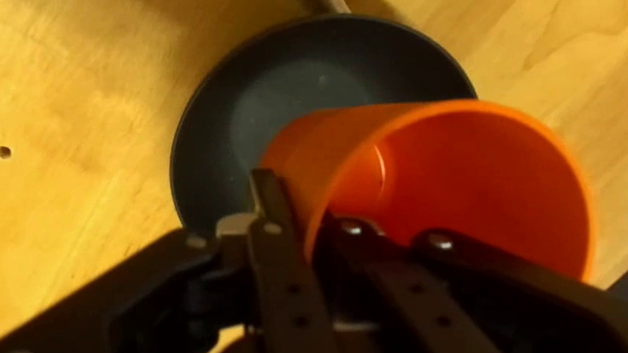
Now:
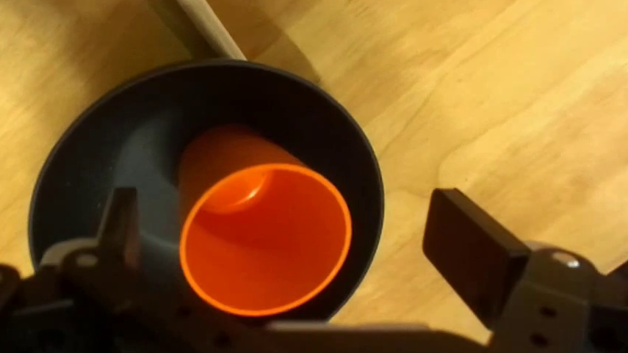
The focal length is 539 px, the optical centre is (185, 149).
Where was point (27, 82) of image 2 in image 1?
[210, 19]
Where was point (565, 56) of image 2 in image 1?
out of view
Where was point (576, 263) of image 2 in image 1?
on the gripper
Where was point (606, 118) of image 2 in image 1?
out of view
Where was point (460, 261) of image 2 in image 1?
on the gripper
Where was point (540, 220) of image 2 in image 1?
out of view
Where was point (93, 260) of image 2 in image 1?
on the gripper
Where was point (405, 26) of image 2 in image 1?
out of view
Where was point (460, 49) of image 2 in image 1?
out of view
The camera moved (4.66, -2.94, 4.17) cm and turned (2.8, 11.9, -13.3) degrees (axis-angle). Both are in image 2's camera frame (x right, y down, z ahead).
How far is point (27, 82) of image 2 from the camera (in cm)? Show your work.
Same point in image 1: (210, 19)
Lens distortion: small
Corrected for the turn = (210, 19) rotated by (-2.8, -11.9, 13.3) degrees = (125, 42)
Disparity in x = 125 − 27 = 98 px
Pixels from centre = 125 − 185 = -60 px
Depth = (focal length × move right − pixels from centre × move ahead) / disparity = (539 × 4.66 − (-60) × 4.17) / 98 = (2511.74 − (-250.2)) / 98 = 2761.94 / 98 = 28.2 cm
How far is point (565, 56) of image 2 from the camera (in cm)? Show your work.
Same point in image 1: out of view, so can't triangulate
Estimated depth ≈ 31.5 cm
